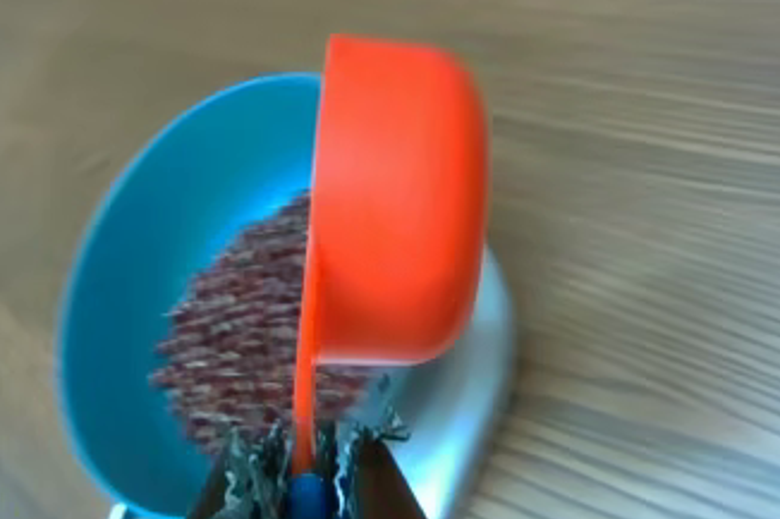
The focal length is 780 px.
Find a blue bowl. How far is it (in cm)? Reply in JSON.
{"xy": [221, 171], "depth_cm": 34.7}
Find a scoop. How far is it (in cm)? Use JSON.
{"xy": [400, 151], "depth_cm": 11.1}
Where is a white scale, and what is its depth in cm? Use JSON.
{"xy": [453, 391], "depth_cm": 28.7}
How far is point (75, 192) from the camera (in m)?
0.527
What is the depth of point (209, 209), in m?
0.354
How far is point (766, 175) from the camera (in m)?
0.294
